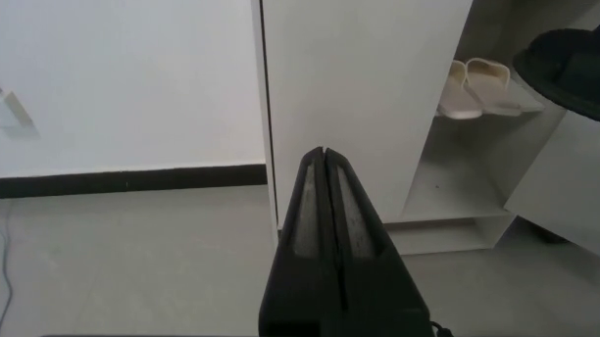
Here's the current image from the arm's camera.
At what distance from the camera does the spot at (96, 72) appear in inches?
27 in

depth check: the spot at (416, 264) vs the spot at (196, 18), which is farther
the spot at (416, 264)

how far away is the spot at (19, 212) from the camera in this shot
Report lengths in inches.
34 in

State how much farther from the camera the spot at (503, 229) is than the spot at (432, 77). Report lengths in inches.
11 in

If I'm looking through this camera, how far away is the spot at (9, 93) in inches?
27 in

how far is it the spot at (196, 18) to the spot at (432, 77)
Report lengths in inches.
18 in

